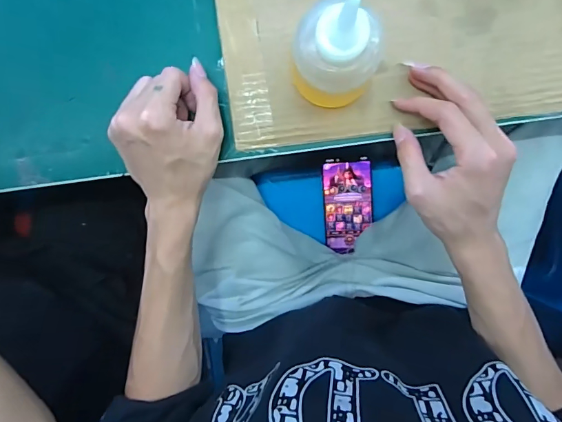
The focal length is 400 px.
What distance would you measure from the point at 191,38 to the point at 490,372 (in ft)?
1.175

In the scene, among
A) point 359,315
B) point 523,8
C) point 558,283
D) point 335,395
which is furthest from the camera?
point 558,283

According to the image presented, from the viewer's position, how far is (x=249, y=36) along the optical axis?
1.094ft

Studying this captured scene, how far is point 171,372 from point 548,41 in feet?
1.392

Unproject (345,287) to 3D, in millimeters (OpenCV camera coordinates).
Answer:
(79, 94, 489)

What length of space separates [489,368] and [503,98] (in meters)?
0.214

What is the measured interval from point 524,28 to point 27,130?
1.436ft

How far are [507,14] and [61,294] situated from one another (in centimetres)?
58.2

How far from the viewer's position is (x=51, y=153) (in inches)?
14.53

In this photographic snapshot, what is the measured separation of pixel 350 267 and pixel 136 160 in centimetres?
31.0

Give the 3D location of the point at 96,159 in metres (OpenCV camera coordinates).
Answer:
(-0.168, -0.047, 0.365)

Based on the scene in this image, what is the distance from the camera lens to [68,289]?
0.543 metres

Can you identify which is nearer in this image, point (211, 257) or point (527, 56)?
point (527, 56)

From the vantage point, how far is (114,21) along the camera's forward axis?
0.344m

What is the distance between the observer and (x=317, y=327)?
38.0 cm

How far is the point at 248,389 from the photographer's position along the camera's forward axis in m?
0.334

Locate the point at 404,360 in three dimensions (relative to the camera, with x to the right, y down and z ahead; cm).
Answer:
(11.1, 13.4, 35.9)

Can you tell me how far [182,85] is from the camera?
31.2 cm

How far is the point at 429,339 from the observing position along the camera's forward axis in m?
0.386

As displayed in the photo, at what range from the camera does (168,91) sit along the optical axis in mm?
300

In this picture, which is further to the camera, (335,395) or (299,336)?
(299,336)

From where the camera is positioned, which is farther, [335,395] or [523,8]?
[523,8]

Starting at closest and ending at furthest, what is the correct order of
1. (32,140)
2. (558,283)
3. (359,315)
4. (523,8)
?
1. (523,8)
2. (32,140)
3. (359,315)
4. (558,283)
